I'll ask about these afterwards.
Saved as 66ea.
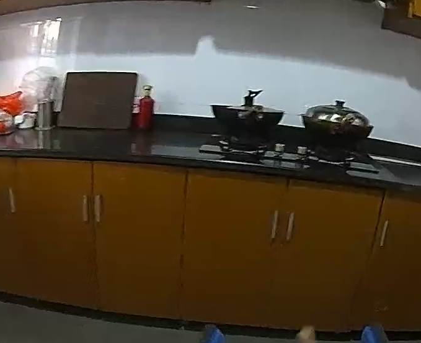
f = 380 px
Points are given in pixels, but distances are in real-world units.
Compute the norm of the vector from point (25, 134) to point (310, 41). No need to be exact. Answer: 152 cm
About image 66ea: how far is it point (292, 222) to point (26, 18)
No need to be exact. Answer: 192 cm
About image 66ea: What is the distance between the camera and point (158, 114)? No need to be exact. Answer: 198 cm
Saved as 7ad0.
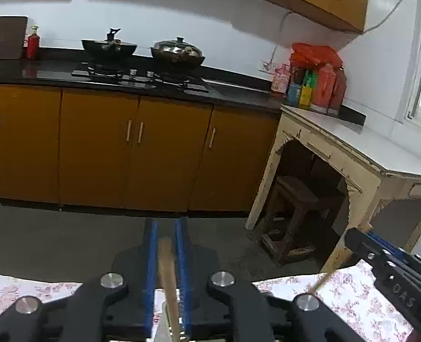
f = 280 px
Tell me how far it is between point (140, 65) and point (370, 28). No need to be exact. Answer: 173 cm
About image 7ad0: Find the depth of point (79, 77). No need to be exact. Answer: 118 cm
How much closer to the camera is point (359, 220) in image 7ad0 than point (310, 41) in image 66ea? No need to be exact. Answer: 89 cm
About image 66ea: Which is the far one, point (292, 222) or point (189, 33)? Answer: point (189, 33)
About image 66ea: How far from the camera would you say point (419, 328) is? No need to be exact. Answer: 148 cm
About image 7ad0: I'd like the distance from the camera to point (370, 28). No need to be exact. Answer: 164 cm
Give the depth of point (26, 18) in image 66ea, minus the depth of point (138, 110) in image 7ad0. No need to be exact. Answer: 68 cm
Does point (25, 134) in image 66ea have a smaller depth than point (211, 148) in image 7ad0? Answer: no
